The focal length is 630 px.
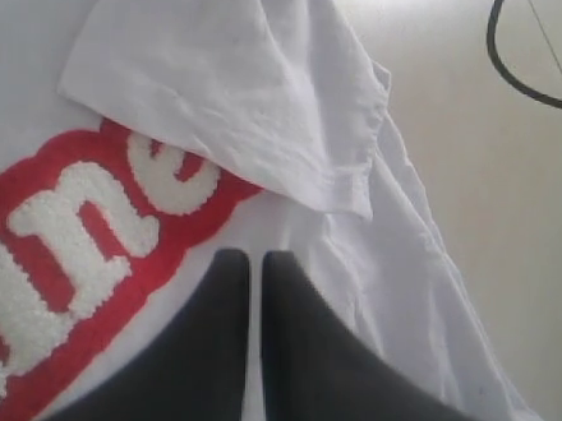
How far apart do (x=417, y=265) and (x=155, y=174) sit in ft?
0.55

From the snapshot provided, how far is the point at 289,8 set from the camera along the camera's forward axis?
0.962 ft

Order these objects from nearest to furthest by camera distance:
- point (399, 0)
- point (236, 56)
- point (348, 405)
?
point (348, 405), point (236, 56), point (399, 0)

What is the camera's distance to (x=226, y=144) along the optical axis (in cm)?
25.0

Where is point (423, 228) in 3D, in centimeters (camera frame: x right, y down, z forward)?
(7.8, 1.0, 35.1)

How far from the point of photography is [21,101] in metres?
0.20

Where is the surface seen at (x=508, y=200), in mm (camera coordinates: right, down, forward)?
(172, -8, 481)

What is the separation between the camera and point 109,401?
7.2 cm

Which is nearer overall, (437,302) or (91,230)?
(91,230)

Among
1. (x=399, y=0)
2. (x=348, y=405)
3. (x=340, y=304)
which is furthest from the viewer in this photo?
(x=399, y=0)

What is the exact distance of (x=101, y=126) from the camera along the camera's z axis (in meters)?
0.22

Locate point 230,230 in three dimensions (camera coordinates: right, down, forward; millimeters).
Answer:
(-21, 8, 261)

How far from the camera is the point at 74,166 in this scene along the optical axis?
0.21 metres

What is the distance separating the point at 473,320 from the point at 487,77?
0.21 metres

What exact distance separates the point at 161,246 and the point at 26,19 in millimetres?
93

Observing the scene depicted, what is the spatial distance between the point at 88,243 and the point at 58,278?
0.02 metres

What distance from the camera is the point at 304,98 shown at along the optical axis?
0.29 meters

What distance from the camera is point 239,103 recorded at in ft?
0.84

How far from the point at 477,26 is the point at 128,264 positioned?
1.258 ft

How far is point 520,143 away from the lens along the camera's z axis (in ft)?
1.70

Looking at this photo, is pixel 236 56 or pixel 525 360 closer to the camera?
pixel 236 56

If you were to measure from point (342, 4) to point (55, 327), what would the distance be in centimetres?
25.1

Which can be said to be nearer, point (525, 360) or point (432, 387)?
point (432, 387)
